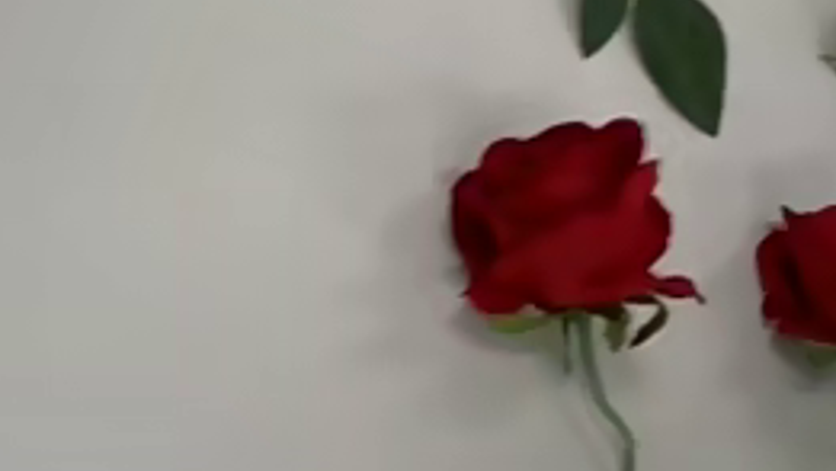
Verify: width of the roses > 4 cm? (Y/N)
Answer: Y.
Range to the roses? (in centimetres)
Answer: 42.6
